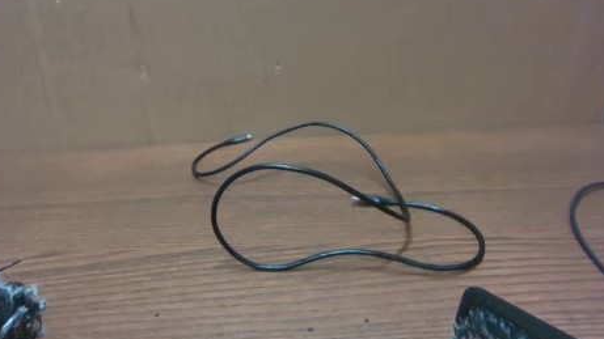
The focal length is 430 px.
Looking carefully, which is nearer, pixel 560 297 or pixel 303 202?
pixel 560 297

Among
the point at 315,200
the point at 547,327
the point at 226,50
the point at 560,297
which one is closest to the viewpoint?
the point at 547,327

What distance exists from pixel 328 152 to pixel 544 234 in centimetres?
26.4

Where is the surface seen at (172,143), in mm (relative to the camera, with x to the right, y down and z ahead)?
(-198, -40, 629)

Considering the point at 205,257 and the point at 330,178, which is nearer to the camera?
the point at 205,257

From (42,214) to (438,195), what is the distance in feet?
1.48

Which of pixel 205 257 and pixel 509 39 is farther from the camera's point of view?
pixel 509 39

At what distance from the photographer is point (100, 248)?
407 millimetres

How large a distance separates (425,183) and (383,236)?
0.12 metres

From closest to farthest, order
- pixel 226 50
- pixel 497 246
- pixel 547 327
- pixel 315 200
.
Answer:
pixel 547 327 → pixel 497 246 → pixel 315 200 → pixel 226 50

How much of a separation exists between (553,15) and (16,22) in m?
0.72

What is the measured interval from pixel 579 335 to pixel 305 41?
1.410 feet

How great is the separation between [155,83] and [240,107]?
0.421ft

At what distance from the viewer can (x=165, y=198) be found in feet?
1.61

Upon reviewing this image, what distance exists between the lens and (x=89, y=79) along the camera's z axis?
22.78 inches

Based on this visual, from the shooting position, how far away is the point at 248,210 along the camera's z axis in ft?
1.53

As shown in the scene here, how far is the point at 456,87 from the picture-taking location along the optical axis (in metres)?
0.62

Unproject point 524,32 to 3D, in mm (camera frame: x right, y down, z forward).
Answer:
(294, -184, 594)

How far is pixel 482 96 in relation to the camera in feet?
2.07

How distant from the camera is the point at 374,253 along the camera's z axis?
0.40 m

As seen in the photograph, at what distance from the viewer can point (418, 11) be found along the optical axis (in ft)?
1.87

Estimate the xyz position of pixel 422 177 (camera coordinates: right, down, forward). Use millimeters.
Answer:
(141, 9, 526)

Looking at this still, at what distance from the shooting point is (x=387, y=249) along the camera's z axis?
1.332 feet
